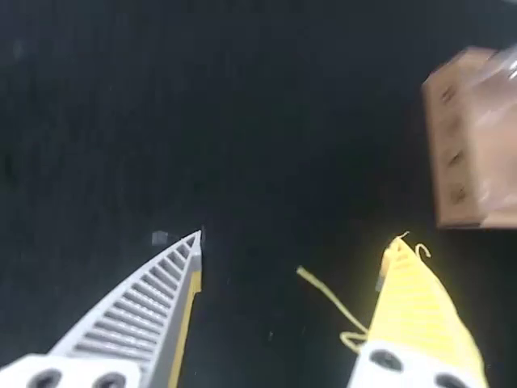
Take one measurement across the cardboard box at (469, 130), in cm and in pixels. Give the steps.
True span ≈ 17.3 cm
Edge pixels: (469, 48), (469, 226)
Apparent span = 226 − 48 = 178 px
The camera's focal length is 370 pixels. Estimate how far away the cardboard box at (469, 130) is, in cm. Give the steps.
Depth = focal length × true span ÷ apparent span = 370 × 17.3 ÷ 178 = 36.0 cm
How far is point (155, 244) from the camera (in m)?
0.300
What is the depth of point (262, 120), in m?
0.338
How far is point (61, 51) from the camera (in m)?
0.325
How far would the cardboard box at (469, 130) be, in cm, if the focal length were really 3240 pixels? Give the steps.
Depth = focal length × true span ÷ apparent span = 3240 × 17.3 ÷ 178 = 314.9 cm
